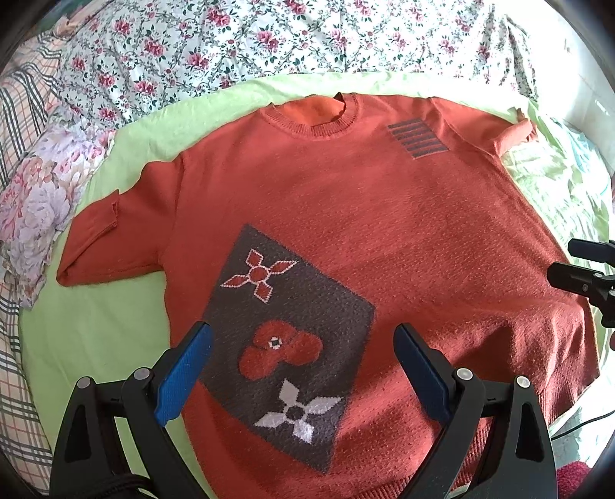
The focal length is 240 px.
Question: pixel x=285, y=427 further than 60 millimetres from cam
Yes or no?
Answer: Yes

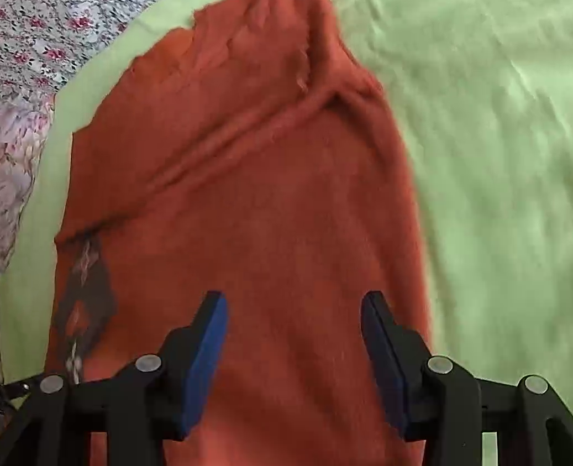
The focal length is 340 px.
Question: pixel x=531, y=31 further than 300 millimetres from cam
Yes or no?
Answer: No

